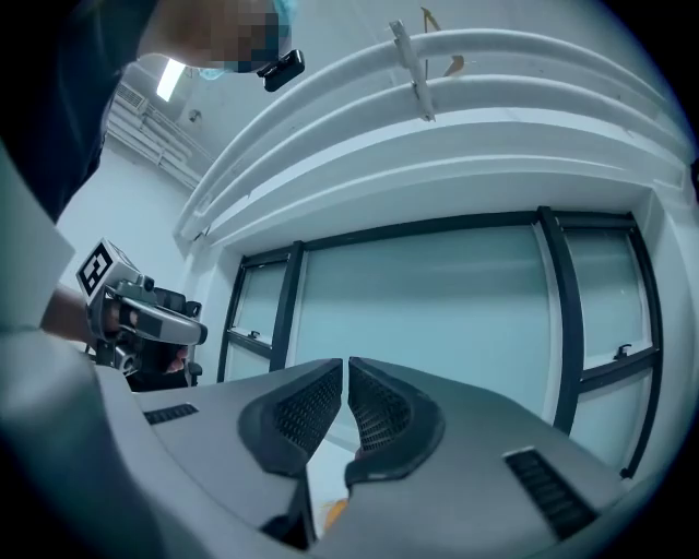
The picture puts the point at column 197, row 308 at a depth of 1.50 m.
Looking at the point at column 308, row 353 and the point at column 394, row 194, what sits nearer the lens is the point at column 394, row 194.
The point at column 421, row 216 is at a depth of 0.94 m.
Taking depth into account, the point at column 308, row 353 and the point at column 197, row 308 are 1.53 m apart.
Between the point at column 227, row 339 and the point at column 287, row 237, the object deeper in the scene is the point at column 227, row 339.
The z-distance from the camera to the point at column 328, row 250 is 1.34 m.
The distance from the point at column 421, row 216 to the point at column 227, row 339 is 2.21 m.
